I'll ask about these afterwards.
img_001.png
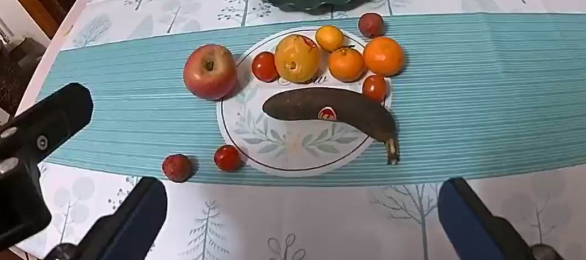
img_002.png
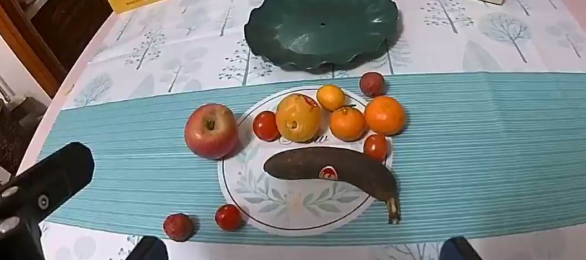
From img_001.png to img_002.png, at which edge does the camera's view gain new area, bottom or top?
Top
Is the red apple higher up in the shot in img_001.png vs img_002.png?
Yes
